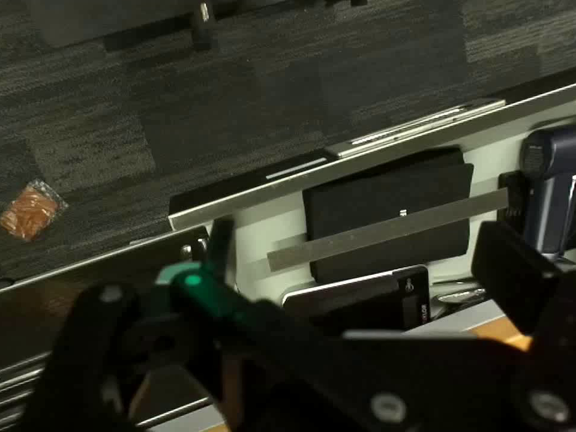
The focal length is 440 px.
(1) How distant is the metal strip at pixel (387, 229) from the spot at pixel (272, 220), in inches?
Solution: Close to 5.5 in.
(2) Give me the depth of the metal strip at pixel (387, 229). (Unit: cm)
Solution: Somewhere near 53.7 cm.
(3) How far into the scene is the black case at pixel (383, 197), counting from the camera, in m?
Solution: 0.523 m or so.
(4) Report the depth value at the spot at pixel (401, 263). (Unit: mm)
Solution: Approximately 563 mm.
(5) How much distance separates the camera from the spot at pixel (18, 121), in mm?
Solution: About 1173 mm from the camera.
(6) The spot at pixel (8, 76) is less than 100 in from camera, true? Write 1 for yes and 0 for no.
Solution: 1
